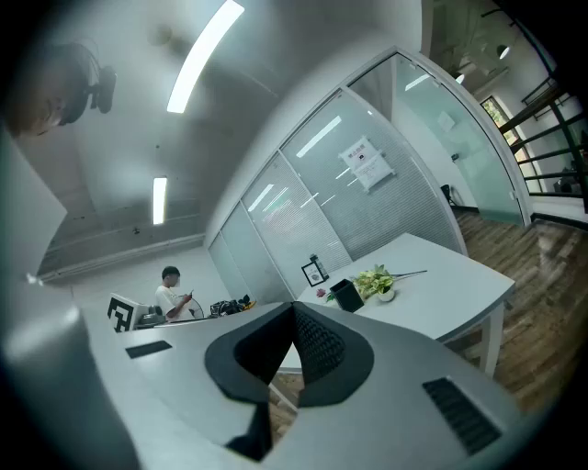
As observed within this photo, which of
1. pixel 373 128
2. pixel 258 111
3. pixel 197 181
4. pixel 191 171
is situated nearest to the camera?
pixel 373 128

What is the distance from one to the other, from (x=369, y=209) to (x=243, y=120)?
2.546m

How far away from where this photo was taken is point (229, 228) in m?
2.743

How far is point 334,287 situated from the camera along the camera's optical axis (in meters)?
0.580

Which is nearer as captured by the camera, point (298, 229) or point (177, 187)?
point (298, 229)

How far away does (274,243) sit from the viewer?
209.3 centimetres

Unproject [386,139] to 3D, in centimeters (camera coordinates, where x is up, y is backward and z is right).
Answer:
(90.9, -105.2, 89.5)

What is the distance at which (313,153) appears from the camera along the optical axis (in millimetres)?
1494

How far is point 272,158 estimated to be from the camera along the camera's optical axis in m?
1.831

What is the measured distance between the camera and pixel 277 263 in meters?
2.135

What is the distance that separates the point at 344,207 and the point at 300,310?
1.486 metres

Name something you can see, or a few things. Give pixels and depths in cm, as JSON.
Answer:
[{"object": "pen holder", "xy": [346, 295], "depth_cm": 51.3}]

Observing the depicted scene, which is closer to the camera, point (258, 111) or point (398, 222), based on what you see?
point (398, 222)

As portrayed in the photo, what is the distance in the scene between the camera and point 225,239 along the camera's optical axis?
2.905 meters

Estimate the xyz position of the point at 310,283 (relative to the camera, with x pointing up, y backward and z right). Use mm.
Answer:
(-452, -1211, 143)

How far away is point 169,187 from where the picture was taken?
241.2cm

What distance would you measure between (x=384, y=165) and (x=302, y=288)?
1832 mm

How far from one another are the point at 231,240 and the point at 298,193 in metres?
1.826
